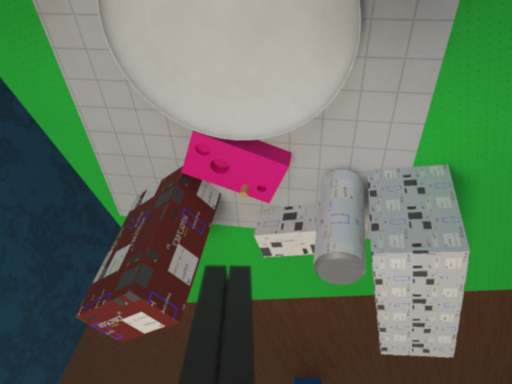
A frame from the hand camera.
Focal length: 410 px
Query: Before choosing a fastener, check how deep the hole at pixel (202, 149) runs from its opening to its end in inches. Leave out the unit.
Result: 0.3
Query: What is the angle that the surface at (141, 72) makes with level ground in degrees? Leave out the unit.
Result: 36
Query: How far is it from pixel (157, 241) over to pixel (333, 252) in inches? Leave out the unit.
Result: 7.4
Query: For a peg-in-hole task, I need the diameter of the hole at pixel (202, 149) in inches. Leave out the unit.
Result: 0.7
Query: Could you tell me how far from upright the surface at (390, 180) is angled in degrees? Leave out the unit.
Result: 0
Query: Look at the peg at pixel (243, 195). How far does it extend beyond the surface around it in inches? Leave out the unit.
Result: 0.6
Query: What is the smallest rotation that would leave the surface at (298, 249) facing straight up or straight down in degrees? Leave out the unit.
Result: 0
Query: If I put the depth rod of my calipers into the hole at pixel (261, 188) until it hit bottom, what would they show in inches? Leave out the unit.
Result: 0.3
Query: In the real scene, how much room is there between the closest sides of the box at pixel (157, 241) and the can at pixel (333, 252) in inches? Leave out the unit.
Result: 5.3
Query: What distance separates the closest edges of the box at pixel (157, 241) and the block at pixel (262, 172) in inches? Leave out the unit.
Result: 0.3
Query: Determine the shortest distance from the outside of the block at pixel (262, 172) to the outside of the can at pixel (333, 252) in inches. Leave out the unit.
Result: 1.9
